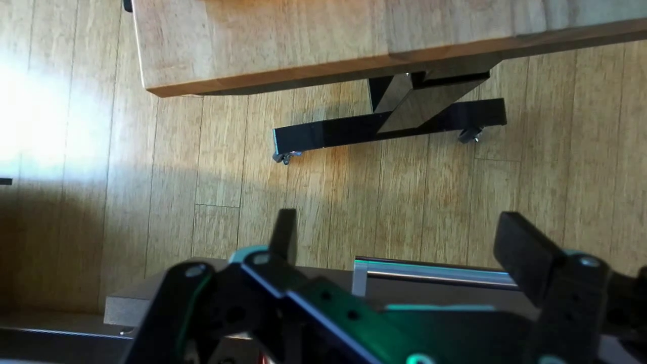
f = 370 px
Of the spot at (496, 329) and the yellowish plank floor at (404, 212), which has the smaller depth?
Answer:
The spot at (496, 329)
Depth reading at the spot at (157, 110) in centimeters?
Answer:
Around 116.8 cm
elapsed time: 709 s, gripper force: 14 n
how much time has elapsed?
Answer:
709 s have elapsed.
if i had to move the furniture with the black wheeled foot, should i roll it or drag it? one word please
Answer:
roll
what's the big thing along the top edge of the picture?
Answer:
a wooden tabletop
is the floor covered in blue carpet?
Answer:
no, it's light wood planks
